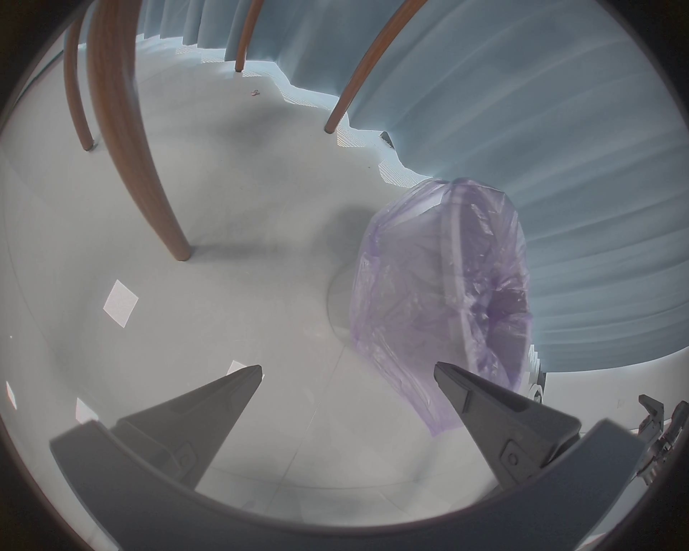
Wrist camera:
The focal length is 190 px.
(1) What's the range from the camera to the surface at (192,302)?
Solution: I'd say 21.3 centimeters.
(2) Could you estimate how far the surface at (191,243) is from the camera?
Solution: 22.4 centimeters or so.
(3) What's the range from the camera to the surface at (229,286)?
Solution: Close to 24.4 centimeters.
(4) Is the surface at (424,160) more remote from the camera than the surface at (344,432)? Yes or no?
Solution: yes
(5) what is distance of the surface at (241,213) to the camera
Solution: Approximately 26.9 centimeters.
(6) Less than 20 centimeters from the camera: is that where the surface at (289,242) is? Yes or no?
Solution: no
